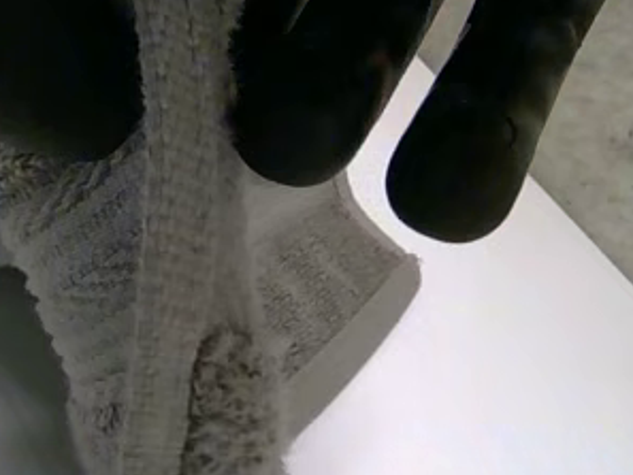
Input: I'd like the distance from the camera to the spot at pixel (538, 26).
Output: 0.123 m
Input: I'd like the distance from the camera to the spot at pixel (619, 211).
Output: 0.678 m
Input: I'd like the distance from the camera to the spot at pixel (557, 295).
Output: 0.558 m
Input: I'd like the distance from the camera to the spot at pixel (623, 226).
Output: 0.679 m
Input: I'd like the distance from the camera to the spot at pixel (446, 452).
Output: 0.366 m
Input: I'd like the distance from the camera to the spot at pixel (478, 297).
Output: 0.485 m
